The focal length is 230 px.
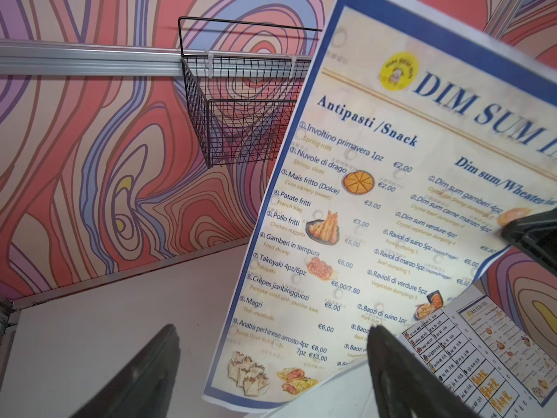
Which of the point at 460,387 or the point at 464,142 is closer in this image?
the point at 464,142

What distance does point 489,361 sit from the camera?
572 millimetres

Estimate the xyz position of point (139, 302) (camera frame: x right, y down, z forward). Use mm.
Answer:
(-322, 202, 532)

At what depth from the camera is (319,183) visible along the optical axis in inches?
6.41

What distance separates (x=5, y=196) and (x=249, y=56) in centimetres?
46.5

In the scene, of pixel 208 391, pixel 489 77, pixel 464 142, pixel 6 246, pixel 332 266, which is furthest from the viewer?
pixel 6 246

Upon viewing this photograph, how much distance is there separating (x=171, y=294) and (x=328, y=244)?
50.9cm

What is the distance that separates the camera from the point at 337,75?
0.437ft

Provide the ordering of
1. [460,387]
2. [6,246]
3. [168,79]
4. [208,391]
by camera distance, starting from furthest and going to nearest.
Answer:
[460,387] → [6,246] → [168,79] → [208,391]

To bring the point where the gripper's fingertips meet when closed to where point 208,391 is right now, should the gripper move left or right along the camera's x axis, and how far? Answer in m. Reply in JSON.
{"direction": "left", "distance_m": 0.067}

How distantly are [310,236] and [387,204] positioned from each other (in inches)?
2.32

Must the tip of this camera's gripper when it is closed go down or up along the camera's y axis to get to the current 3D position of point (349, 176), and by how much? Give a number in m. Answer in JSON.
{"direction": "up", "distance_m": 0.070}

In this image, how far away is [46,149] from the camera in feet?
1.19

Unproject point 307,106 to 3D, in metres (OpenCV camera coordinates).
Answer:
(0.017, -0.059, 0.143)

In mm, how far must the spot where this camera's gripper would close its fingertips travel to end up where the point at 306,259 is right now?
92

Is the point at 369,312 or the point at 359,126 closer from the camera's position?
the point at 359,126

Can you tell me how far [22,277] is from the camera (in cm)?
47.8

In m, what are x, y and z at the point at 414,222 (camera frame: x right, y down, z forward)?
(0.099, 0.009, 0.175)

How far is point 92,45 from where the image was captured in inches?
11.95

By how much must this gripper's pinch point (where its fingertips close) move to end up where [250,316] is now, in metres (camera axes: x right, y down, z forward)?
(-0.021, 0.038, 0.107)

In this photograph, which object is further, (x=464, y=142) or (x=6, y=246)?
(x=6, y=246)

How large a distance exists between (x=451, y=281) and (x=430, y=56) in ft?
0.54

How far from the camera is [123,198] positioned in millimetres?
482

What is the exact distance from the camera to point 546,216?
0.17 meters

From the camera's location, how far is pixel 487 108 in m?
0.13

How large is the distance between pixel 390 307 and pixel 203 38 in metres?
0.44

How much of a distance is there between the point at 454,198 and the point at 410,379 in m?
0.14
